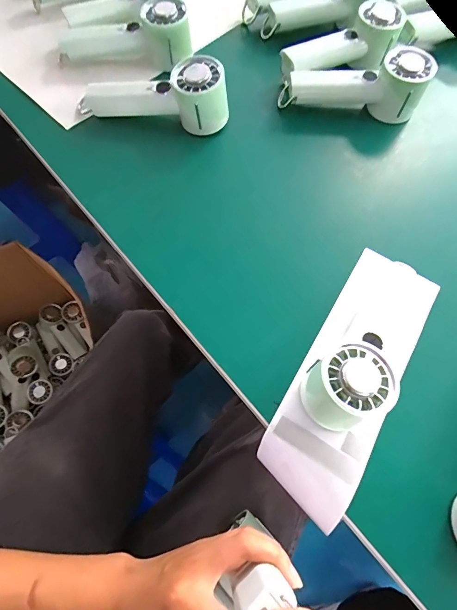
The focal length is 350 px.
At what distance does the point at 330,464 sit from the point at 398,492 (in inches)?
2.54

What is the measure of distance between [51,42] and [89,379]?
495 millimetres

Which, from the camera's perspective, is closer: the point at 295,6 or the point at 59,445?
the point at 59,445

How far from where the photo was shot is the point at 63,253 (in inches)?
43.95

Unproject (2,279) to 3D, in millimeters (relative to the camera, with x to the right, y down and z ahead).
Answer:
(-511, -58, 786)

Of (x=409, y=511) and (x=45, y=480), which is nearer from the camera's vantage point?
(x=409, y=511)

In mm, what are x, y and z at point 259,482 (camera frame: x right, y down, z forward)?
(35, 198, 388)

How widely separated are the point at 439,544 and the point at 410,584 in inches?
1.60

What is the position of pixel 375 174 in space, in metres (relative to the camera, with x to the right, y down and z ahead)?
(0.218, -0.194, 0.516)

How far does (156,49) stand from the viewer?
487mm

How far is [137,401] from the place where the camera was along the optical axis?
49.9cm

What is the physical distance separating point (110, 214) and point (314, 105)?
0.348m

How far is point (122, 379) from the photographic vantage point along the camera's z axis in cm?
50.4

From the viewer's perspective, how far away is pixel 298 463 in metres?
0.315

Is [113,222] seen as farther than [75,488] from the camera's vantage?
Yes

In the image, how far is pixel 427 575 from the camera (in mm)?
285

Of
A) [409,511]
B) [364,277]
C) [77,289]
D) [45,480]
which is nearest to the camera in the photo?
[409,511]

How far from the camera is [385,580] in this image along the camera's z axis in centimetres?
57.9

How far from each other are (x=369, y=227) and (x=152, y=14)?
43.1 cm

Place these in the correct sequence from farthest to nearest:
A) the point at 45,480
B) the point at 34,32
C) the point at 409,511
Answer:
the point at 34,32
the point at 45,480
the point at 409,511

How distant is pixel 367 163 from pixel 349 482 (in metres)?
0.431

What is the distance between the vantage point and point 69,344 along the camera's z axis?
99.6 centimetres

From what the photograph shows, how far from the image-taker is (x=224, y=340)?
28.72 inches
